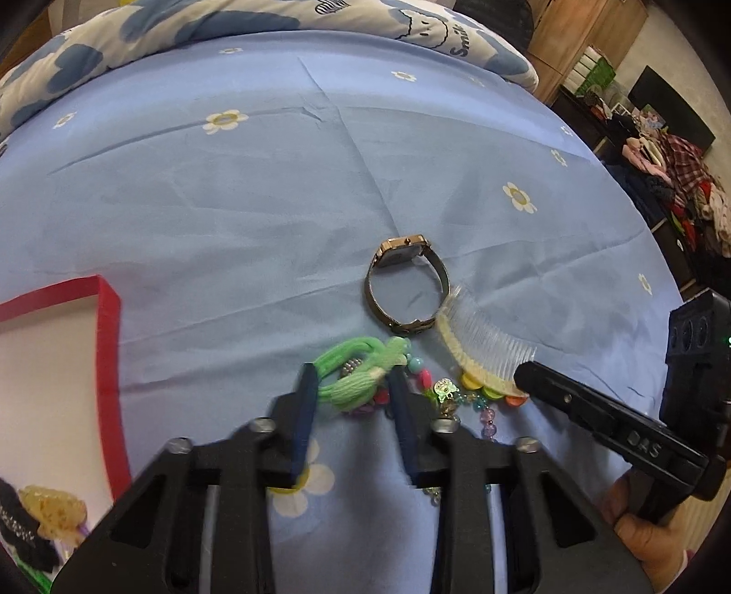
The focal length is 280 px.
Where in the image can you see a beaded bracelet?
(445,395)

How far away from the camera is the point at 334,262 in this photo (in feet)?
0.57

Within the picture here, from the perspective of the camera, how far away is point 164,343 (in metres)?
0.12

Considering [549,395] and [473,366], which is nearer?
[549,395]

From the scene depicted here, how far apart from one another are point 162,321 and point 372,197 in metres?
0.17

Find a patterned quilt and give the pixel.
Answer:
[183,27]

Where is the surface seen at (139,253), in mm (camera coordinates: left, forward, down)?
(148, 140, -30)

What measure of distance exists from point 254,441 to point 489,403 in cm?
14.0

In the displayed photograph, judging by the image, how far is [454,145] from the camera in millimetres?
289

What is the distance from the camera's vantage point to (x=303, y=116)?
0.24 meters

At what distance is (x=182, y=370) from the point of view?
120 mm

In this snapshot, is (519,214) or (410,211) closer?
(410,211)

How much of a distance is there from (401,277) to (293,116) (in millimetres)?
206

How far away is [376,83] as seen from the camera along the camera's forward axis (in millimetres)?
333

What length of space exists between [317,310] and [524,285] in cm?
17.1

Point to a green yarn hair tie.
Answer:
(360,371)

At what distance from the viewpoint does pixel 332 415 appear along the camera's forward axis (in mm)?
131

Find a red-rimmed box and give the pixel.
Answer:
(106,347)

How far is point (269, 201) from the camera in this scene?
0.18 meters

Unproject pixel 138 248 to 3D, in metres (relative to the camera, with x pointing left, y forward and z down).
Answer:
(0.150, 0.141, -0.033)

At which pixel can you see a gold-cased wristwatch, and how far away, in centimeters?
[405,284], 18.1 centimeters

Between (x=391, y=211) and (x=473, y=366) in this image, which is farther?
(x=391, y=211)
